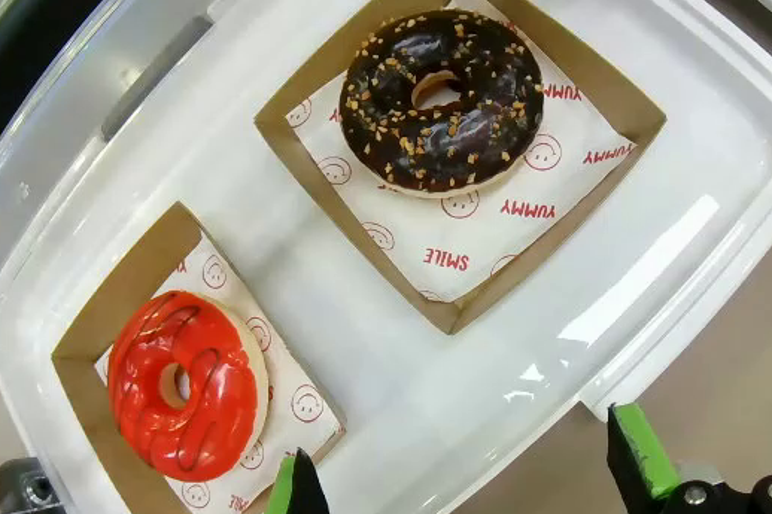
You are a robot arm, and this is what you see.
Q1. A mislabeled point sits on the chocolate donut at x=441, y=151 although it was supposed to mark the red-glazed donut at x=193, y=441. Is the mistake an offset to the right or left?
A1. right

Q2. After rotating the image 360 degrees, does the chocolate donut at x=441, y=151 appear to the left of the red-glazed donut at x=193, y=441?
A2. no

